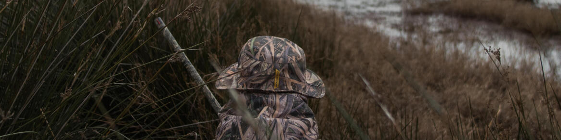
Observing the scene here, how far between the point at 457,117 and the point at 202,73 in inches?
75.1

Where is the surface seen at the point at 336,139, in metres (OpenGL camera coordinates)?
(0.29, -0.36, -2.91)

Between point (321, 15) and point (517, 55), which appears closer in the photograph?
point (517, 55)

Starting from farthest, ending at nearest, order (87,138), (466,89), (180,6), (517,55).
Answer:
(517,55) > (466,89) > (180,6) > (87,138)

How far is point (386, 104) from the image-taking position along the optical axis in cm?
416

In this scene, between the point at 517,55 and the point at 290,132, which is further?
the point at 517,55

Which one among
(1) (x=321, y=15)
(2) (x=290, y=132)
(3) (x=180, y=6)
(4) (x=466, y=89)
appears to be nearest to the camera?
(2) (x=290, y=132)

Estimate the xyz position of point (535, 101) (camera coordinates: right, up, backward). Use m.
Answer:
(1.80, -0.22, -4.03)

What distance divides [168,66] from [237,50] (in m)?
0.61

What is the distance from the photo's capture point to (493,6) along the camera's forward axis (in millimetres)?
8771

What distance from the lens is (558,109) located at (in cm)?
414

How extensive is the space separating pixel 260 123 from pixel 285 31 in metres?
3.53

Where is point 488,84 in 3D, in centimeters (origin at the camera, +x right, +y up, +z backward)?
(176, -13, -482)

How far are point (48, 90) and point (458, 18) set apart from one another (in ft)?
25.6

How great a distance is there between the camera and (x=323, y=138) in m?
2.89

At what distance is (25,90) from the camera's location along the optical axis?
1724 millimetres

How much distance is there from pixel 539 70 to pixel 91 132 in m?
4.67

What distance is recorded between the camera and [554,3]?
9167 mm

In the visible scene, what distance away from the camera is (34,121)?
1.74 metres

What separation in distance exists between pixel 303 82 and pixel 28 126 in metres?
0.86

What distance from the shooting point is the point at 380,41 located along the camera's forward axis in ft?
21.7

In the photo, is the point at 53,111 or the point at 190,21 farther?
the point at 190,21

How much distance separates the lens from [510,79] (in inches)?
190
